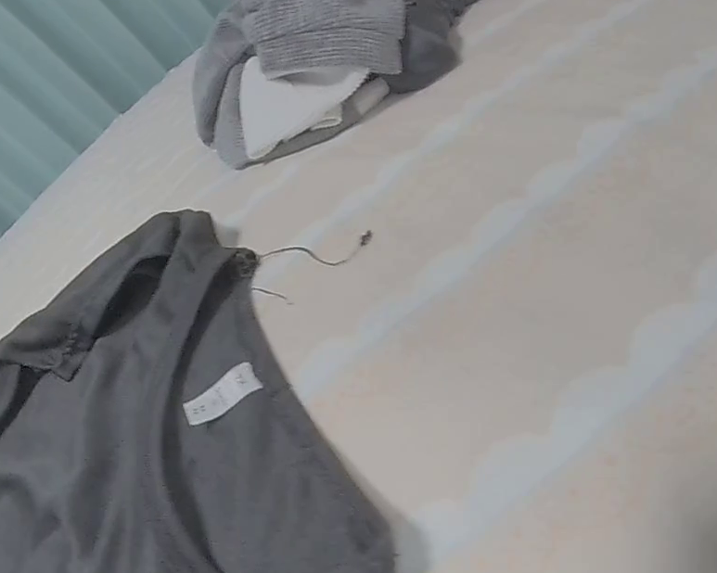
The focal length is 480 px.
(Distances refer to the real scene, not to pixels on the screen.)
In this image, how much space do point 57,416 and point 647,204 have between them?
11.75 inches

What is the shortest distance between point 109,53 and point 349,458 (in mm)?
1525

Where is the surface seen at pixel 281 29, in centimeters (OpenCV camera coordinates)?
(-3.8, -15.1, 27.5)

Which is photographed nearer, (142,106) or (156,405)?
(156,405)

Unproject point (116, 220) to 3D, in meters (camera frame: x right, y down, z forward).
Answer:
(-0.232, -0.076, 0.444)

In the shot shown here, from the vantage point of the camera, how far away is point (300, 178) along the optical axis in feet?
0.94

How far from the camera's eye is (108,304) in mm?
257

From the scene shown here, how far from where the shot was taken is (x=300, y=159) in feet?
1.00

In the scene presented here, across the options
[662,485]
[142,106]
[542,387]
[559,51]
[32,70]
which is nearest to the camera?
[662,485]

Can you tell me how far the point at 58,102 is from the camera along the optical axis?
4.175 ft

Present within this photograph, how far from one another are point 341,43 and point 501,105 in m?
0.09

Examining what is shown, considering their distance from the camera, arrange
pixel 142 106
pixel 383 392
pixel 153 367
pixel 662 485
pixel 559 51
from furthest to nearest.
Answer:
pixel 142 106, pixel 559 51, pixel 153 367, pixel 383 392, pixel 662 485

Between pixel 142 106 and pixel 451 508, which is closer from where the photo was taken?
pixel 451 508

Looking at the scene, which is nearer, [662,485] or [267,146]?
[662,485]

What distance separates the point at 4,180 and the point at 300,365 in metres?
1.59

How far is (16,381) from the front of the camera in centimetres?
27.9

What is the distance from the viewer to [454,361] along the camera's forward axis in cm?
15.0

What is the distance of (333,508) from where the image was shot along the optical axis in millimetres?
125

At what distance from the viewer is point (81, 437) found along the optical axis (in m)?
0.20

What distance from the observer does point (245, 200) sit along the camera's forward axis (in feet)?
0.99

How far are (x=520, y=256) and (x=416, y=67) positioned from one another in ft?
0.56

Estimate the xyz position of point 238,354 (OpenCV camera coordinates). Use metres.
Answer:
(-0.048, 0.027, 0.192)

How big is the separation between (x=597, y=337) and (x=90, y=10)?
5.101ft
